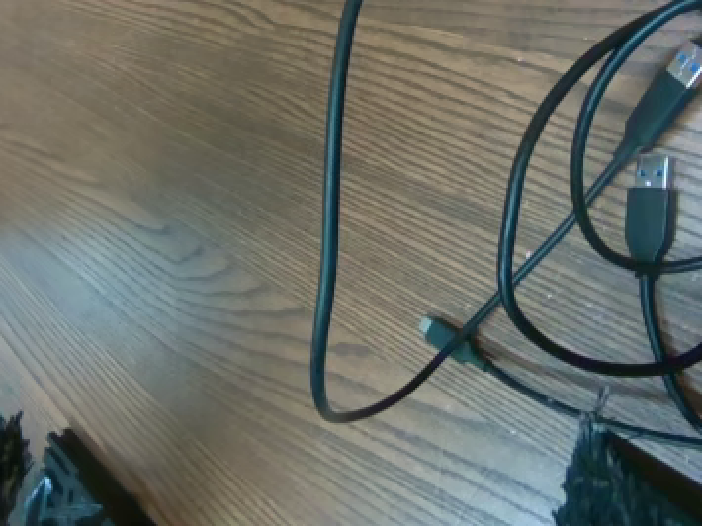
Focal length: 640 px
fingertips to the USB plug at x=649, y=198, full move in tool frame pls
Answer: 13.5 centimetres right, then 2.3 centimetres down, then 15.8 centimetres forward
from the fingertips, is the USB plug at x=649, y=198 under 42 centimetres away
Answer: yes
